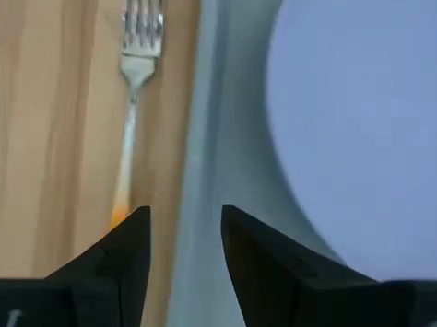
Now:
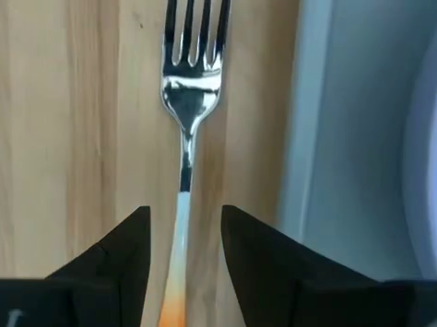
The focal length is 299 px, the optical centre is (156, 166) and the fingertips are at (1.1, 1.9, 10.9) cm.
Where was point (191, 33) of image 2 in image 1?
[140, 26]
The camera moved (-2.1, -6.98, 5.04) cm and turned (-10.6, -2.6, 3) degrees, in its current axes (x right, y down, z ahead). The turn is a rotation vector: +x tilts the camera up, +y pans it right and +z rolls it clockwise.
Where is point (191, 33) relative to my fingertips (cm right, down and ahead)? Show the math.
Match in image 1: (140, 26)
Lens distortion: small
With the camera's turn undone = (140, 26) rotated by (10.6, 2.6, -3) degrees = (143, -48)
Parallax in y = -48 - 33 = -81 px
Pixels from centre = -48 - 166 = -214 px
Depth = (focal length * move down - pixels from centre * move ahead) / parallax = (299 * (-6.98) - (-214) * 5.04) / (-81) = (-2087.02 - (-1078.56)) / (-81) = -1008.46 / (-81) = 12.5 cm
Right of the camera = (x - centre x) * depth / focal length = (191 - 156) * 12.5 / 299 = 1.5 cm
Down from the camera = (y - centre y) * depth / focal length = (33 - 166) * 12.5 / 299 = -5.6 cm
From the fingertips = (right, down, depth) - fingertips = (1.5, -5.6, 12.5) - (1.1, 1.9, 10.9) = (0.4, -7.5, 1.6) cm
If I closed now, would that point be between the fingertips? no
